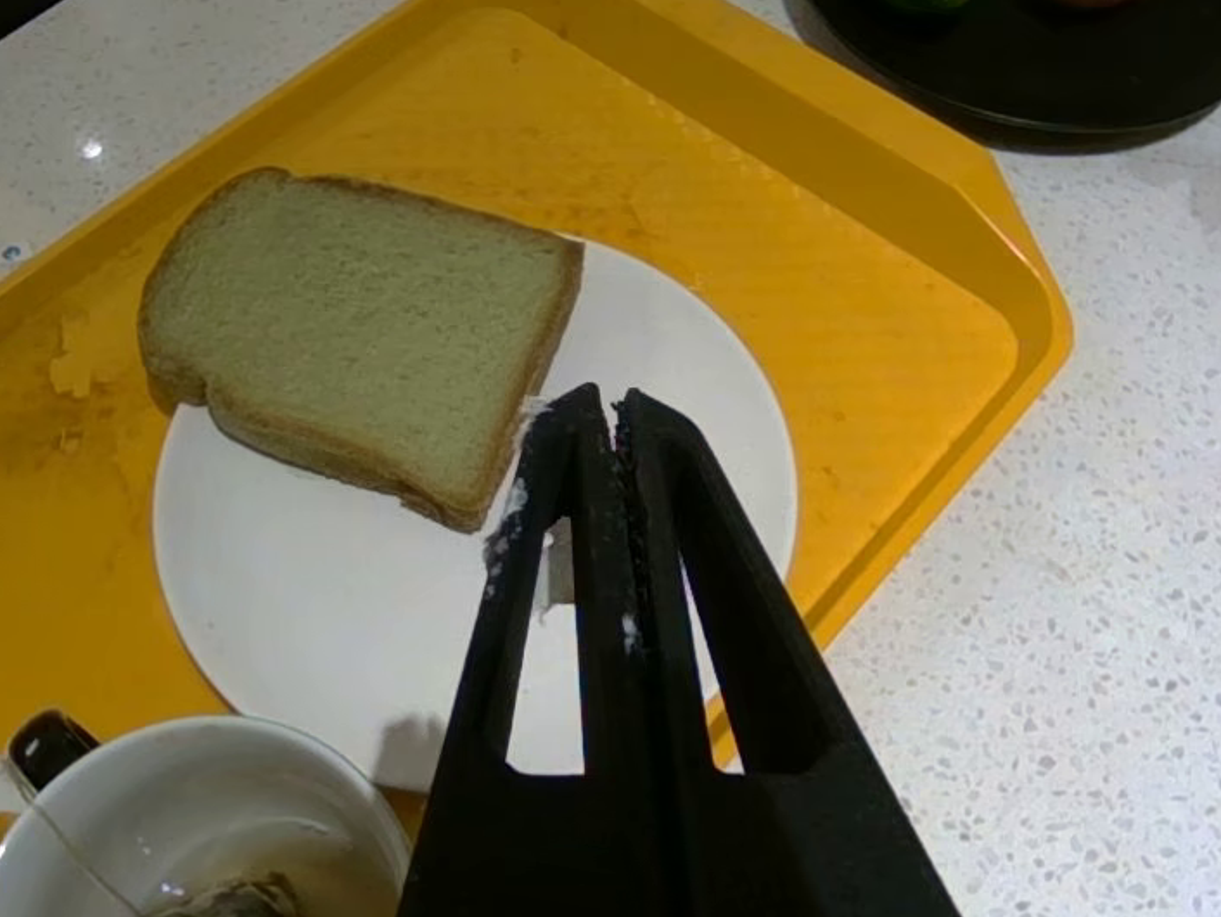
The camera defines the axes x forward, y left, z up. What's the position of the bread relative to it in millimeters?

(378, 51, 59)

